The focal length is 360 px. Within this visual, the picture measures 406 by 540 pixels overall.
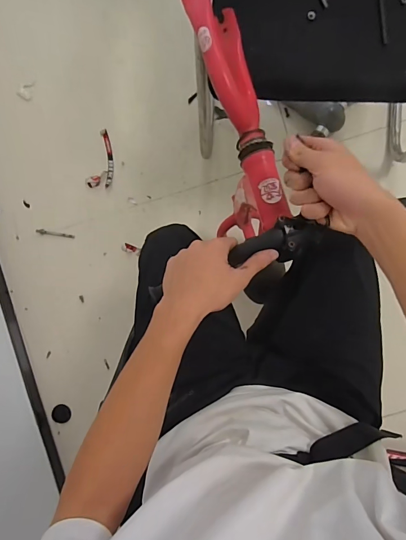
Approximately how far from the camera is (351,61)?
2.092 ft

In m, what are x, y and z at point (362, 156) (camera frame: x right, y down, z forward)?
(0.479, -0.330, 1.112)

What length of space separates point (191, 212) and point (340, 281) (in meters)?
0.577

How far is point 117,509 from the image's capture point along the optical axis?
1.079 ft

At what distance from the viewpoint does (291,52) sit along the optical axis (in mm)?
648

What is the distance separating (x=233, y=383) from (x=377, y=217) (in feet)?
0.974

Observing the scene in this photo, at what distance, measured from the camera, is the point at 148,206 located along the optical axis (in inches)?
42.55

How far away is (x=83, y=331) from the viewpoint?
41.69 inches

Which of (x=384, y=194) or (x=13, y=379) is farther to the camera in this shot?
(x=13, y=379)

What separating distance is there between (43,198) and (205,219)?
1.558 ft

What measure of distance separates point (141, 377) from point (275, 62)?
0.575 metres

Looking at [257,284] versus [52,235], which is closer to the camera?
[257,284]

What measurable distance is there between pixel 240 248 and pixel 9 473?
84.8 centimetres

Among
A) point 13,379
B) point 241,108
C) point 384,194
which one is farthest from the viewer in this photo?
point 13,379

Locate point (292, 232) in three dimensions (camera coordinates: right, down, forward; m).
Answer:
(0.106, -0.041, 0.428)

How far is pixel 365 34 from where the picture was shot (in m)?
0.623

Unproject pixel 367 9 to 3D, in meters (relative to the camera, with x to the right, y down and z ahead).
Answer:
(0.261, -0.404, 0.621)

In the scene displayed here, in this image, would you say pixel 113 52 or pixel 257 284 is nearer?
pixel 257 284

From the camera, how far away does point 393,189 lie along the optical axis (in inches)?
41.68

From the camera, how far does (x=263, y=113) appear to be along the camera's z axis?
1.102m

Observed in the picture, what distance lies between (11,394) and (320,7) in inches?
40.67

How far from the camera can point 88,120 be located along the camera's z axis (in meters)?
1.109

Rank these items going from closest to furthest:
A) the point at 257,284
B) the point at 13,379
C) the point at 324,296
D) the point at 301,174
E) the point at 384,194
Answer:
1. the point at 384,194
2. the point at 301,174
3. the point at 324,296
4. the point at 257,284
5. the point at 13,379
